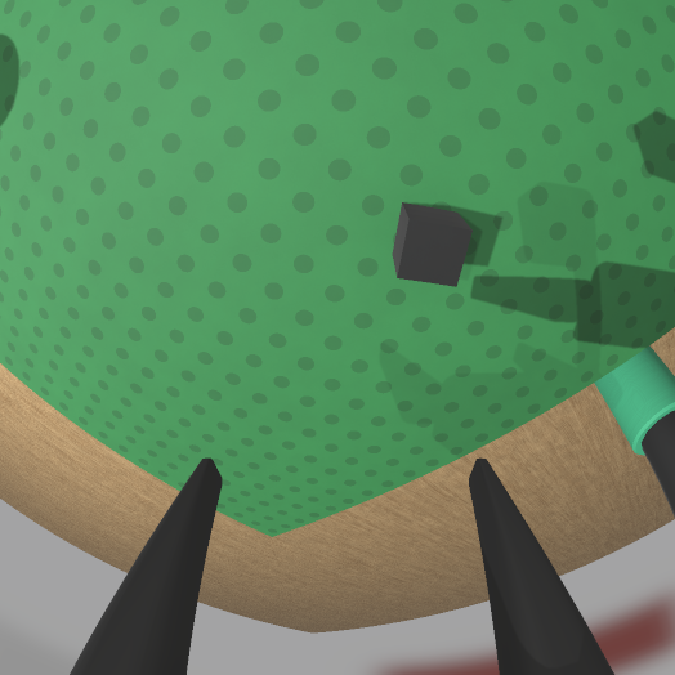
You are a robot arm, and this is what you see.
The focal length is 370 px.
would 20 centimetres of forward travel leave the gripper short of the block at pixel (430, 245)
no
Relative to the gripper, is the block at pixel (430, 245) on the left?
no
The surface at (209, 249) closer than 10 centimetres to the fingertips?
no
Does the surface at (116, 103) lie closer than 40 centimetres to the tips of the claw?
yes
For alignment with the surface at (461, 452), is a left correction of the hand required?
no
